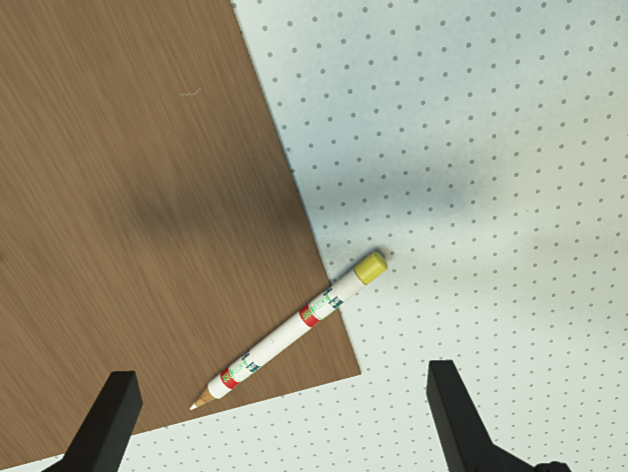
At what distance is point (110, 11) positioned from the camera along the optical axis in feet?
0.674

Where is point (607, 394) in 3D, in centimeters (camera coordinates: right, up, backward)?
(17.8, -9.6, -31.1)

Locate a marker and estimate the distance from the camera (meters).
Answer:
[295,327], 0.265 meters

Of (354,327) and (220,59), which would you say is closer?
(220,59)

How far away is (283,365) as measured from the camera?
289mm

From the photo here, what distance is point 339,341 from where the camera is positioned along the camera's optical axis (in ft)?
0.929

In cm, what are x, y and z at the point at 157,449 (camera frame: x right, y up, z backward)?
(-9.7, -13.2, -31.8)

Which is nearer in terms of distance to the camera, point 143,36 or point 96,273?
point 143,36

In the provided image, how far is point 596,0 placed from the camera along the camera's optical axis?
21.2cm

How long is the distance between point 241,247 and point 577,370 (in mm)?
210

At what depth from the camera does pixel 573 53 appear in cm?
22.1

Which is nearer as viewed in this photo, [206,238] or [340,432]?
[206,238]

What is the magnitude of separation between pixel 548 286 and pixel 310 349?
13.3cm

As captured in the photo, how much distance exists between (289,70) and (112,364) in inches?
7.31

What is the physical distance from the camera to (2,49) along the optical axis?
21.0 centimetres

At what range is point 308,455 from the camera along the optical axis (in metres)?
0.325

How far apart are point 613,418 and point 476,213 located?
0.177 meters

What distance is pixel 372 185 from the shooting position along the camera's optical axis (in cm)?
24.5
